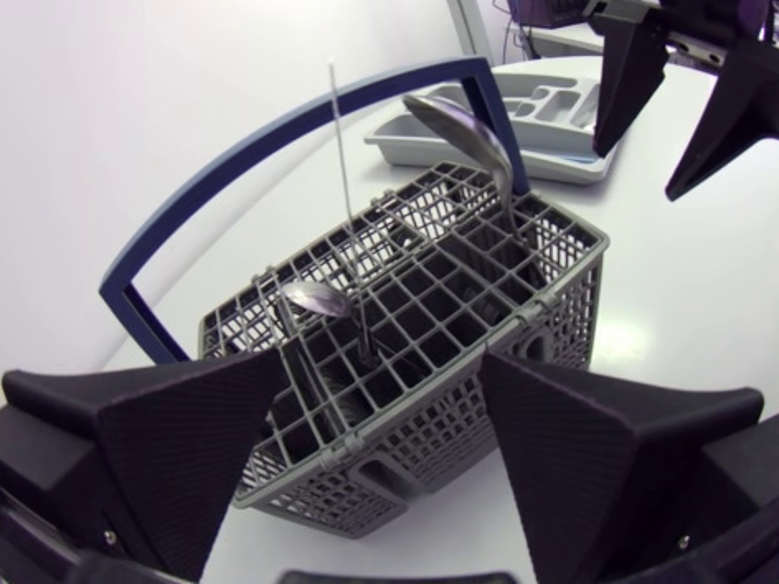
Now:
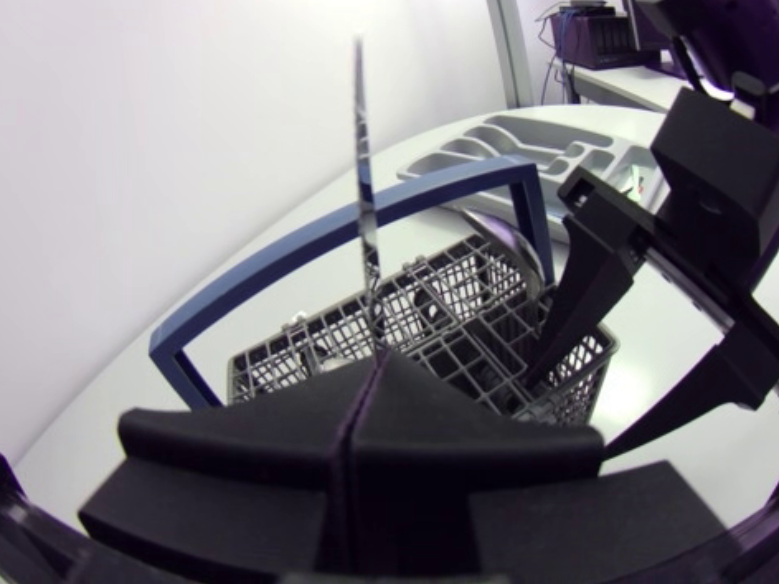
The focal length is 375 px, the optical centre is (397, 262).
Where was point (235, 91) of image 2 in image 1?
[195, 83]
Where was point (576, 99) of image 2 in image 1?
[537, 58]
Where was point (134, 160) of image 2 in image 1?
[102, 162]
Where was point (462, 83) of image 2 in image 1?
[422, 55]
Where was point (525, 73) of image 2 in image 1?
[483, 39]
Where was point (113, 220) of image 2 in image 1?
[86, 224]
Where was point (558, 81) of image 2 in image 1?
[518, 46]
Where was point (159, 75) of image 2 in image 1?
[119, 75]
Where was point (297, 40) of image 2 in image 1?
[252, 27]
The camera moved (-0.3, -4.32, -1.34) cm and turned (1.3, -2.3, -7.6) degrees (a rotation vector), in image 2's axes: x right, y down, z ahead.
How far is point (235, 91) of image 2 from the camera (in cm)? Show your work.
In image 1: (195, 83)
Lens distortion: too large to triangulate
Depth ≈ 57.8 cm
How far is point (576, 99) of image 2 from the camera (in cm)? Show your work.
In image 1: (537, 58)
Lens distortion: too large to triangulate
Depth ≈ 125.4 cm
